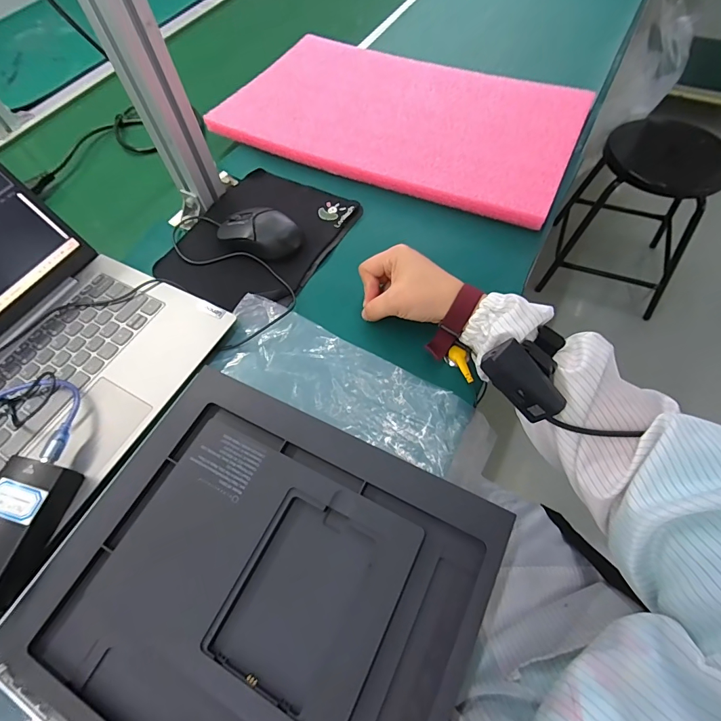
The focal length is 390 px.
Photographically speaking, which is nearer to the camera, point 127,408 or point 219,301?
point 127,408

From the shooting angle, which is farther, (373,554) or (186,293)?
(186,293)

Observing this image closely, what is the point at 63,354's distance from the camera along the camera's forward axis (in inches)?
15.89

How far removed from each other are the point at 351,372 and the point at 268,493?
13.8cm

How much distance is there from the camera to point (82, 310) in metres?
0.432

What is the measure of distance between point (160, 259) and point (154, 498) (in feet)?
0.965

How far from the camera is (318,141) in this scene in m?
0.549

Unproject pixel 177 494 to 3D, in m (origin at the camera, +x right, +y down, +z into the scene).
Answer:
(-0.145, 0.106, 0.313)

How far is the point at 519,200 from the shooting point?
46.5 cm

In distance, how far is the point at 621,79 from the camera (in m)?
1.056

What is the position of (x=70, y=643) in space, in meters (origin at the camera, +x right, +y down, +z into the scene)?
(-0.204, 0.199, 0.277)

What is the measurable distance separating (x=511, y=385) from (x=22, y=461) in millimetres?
401

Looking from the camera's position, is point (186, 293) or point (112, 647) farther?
point (186, 293)

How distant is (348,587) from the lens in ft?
0.906

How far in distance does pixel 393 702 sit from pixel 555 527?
0.353m

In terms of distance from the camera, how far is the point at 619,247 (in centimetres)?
130.5

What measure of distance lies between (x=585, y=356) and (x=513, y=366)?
0.207 ft

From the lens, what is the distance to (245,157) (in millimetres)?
560

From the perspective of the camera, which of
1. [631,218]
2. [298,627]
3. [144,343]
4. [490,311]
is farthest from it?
[631,218]

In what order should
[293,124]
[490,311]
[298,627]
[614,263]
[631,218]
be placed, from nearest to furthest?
[298,627], [490,311], [293,124], [631,218], [614,263]

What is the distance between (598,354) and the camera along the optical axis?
31.7 cm

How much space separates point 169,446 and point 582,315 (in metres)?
1.516

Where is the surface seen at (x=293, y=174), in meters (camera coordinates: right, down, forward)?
(-0.092, -0.257, 0.547)
